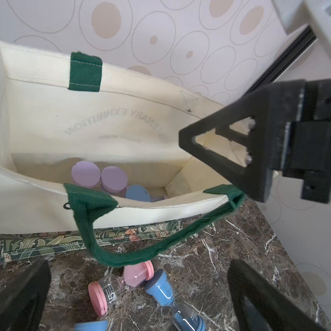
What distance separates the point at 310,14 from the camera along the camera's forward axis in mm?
131

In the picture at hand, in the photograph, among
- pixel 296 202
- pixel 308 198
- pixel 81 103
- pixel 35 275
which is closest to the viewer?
pixel 35 275

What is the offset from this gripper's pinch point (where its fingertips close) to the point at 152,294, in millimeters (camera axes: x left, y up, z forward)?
(9, -145, 206)

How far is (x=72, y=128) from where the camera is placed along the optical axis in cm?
24.2

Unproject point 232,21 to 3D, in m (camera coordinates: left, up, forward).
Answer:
(-0.153, 0.317, 0.462)

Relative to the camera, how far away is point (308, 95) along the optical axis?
0.385 ft

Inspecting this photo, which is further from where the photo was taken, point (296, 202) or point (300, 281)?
point (296, 202)

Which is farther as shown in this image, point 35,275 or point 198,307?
point 198,307

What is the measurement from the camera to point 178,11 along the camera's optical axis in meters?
0.39

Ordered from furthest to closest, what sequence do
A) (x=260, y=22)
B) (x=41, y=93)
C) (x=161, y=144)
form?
(x=260, y=22)
(x=161, y=144)
(x=41, y=93)

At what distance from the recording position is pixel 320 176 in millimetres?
119

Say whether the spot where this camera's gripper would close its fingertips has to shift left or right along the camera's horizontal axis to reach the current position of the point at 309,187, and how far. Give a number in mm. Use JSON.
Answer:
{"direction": "right", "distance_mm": 97}

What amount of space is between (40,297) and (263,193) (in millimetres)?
133

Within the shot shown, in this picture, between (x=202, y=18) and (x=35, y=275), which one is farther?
(x=202, y=18)

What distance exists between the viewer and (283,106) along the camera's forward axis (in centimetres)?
11.1

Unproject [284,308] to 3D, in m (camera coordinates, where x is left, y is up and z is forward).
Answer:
(-0.040, -0.046, 0.071)

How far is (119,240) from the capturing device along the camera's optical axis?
336 millimetres

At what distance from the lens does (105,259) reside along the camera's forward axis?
0.701 ft

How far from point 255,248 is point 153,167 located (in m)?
0.36

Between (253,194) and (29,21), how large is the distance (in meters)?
0.41

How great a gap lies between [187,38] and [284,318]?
0.50m

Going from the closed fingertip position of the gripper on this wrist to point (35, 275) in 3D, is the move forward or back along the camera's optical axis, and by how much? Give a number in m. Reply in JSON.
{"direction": "back", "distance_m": 0.020}

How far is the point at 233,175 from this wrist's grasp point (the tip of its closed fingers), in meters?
0.09

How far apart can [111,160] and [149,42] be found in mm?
269

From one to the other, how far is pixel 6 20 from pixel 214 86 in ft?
1.78

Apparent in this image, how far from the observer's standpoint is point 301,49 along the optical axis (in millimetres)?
592

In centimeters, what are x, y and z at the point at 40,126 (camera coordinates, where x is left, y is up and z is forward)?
(15.9, 4.7, 21.5)
